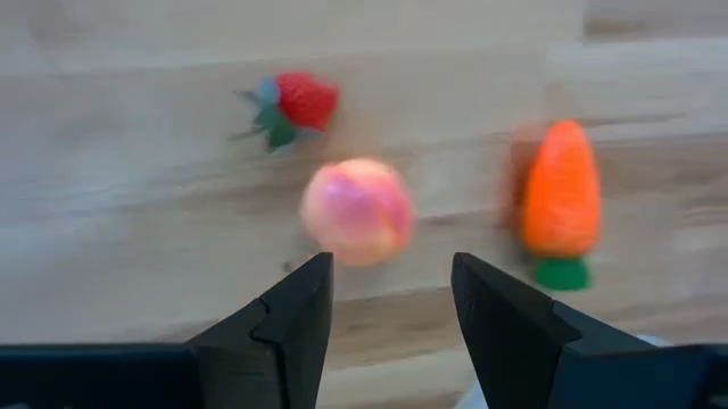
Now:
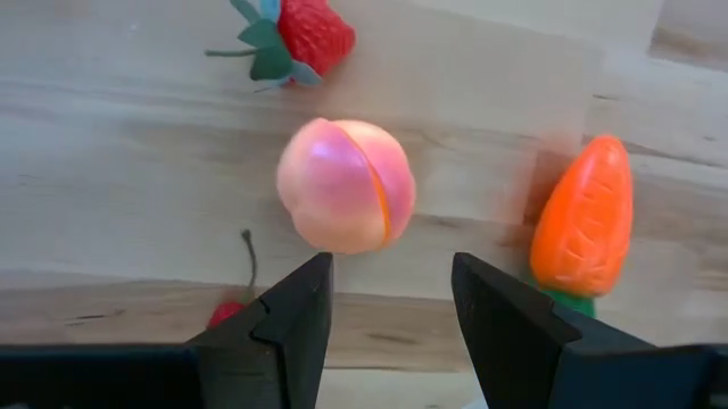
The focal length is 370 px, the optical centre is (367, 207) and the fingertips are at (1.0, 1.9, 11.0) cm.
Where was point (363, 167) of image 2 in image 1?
[365, 197]
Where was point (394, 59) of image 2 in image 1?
[374, 101]
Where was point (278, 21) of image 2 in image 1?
[279, 101]
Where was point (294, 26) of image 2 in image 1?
[293, 103]
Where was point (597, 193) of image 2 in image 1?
[565, 170]
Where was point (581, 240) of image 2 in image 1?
[561, 211]
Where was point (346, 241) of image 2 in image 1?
[365, 255]
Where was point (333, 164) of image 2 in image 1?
[343, 199]
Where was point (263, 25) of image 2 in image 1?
[268, 107]
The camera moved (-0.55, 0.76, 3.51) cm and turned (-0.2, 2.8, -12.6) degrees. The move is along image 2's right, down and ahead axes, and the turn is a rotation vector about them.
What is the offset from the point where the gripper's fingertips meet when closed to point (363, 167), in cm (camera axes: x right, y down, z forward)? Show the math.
Same point in image 1: (365, 197)
Lens distortion: small
Corrected for the turn = (365, 197) rotated by (0.2, -2.8, 12.6) degrees = (349, 194)
Shift in y = 194 - 167 = 27 px
Pixels from centre = 194 - 207 = -13 px
Depth = (focal length * move down - pixels from centre * move ahead) / shift = (370 * 0.76 - (-13) * 3.51) / 27 = (281.2 - (-45.63)) / 27 = 326.83 / 27 = 12.1 cm
Right of the camera = (x - centre x) * depth / focal length = (363 - 367) * 12.1 / 370 = -0.1 cm
Down from the camera = (y - centre y) * depth / focal length = (167 - 207) * 12.1 / 370 = -1.3 cm
From the fingertips = (right, down, depth) - fingertips = (-0.1, -1.3, 12.1) - (1.0, 1.9, 11.0) = (-1.1, -3.2, 1.1) cm
Would closing now pinch that exact spot? no
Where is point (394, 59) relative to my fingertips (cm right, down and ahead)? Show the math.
Same point in image 1: (374, 101)
Lens distortion: small
Corrected for the turn = (374, 101) rotated by (0.2, -2.8, 12.6) degrees = (379, 102)
Shift in y = 102 - 59 = 43 px
Pixels from centre = 102 - 207 = -105 px
Depth = (focal length * move down - pixels from centre * move ahead) / shift = (370 * 0.76 - (-105) * 3.51) / 43 = (281.2 - (-368.55)) / 43 = 649.75 / 43 = 15.1 cm
Right of the camera = (x - centre x) * depth / focal length = (394 - 367) * 15.1 / 370 = 1.1 cm
Down from the camera = (y - centre y) * depth / focal length = (59 - 207) * 15.1 / 370 = -6.0 cm
From the fingertips = (right, down, depth) - fingertips = (1.1, -6.0, 15.1) - (1.0, 1.9, 11.0) = (0.1, -7.9, 4.1) cm
Would closing now pinch that exact spot? no
